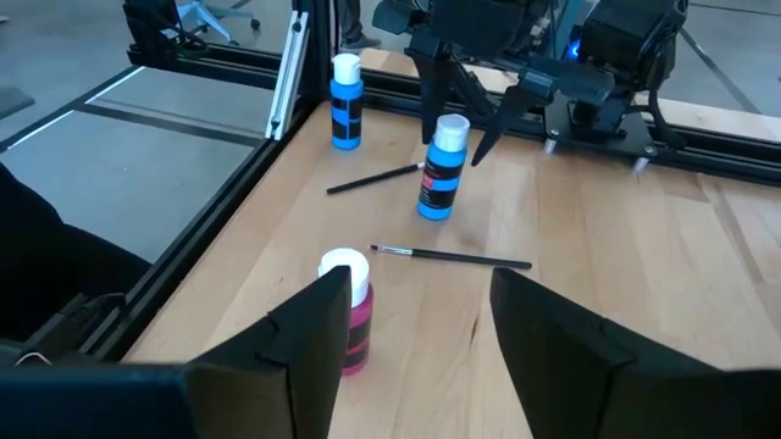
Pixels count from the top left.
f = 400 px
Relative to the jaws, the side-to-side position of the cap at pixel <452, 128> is 0.040m right.
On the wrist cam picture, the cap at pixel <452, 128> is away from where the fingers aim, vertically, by 0.010m up.
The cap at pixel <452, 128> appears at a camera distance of 0.317m.
